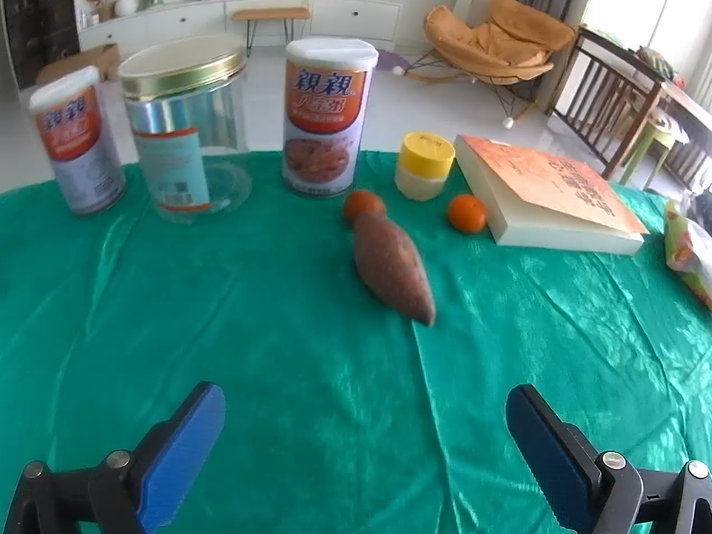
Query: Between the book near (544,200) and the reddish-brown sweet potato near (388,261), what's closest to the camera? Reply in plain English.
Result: Out of the book near (544,200) and the reddish-brown sweet potato near (388,261), closest to the camera is the reddish-brown sweet potato.
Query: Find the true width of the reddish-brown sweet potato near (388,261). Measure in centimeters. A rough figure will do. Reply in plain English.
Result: The reddish-brown sweet potato near (388,261) measures 4cm across.
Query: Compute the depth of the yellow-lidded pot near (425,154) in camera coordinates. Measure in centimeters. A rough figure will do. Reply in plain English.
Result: The yellow-lidded pot near (425,154) is at a depth of 26cm.
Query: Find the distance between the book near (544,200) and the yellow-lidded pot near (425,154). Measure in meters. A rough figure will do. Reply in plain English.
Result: Measured in 3D, the distance from the book near (544,200) to the yellow-lidded pot near (425,154) is 0.11m.
